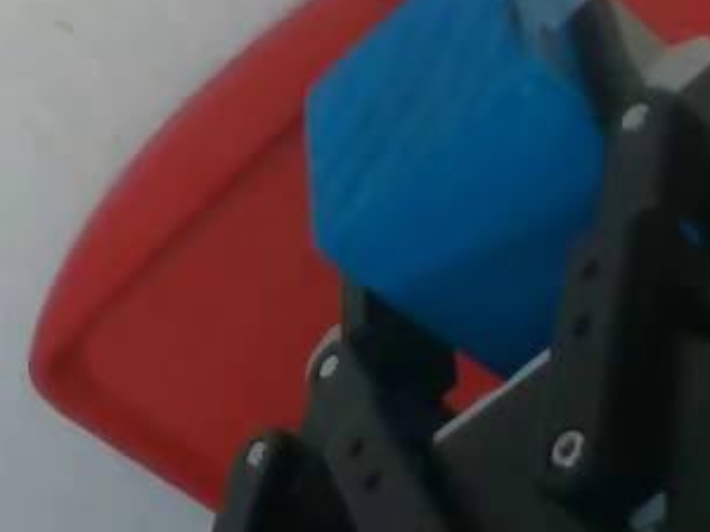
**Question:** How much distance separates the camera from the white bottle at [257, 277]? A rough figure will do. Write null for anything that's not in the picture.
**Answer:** null

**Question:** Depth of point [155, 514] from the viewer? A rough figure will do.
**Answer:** 54 centimeters

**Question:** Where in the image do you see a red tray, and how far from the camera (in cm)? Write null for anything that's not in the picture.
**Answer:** [185, 362], 49 centimeters

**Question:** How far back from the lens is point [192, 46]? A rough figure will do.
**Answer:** 42 centimeters

